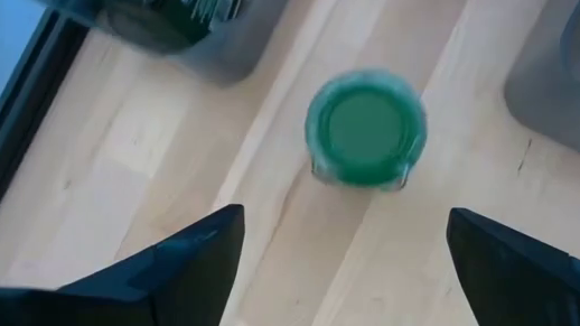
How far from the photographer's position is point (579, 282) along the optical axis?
2.37 inches

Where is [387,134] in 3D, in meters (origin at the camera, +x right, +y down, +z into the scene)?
(0.035, -0.010, 0.128)

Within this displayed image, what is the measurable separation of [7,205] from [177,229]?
0.13m

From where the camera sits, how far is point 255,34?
22.7cm

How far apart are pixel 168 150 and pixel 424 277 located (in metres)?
0.19

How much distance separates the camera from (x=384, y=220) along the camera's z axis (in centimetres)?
23.0

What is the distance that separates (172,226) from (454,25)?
0.23m

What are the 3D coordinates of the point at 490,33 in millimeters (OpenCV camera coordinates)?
(130, -84, 226)

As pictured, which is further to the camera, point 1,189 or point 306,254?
point 1,189

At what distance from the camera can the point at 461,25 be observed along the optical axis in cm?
22.9

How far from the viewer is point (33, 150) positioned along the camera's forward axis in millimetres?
275

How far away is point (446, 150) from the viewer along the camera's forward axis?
226mm

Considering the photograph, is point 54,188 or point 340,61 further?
point 54,188

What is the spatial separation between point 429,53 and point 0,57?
303 millimetres

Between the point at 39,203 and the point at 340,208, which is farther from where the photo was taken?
the point at 39,203

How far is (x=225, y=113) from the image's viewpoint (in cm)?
25.3

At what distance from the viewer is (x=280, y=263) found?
24.0cm
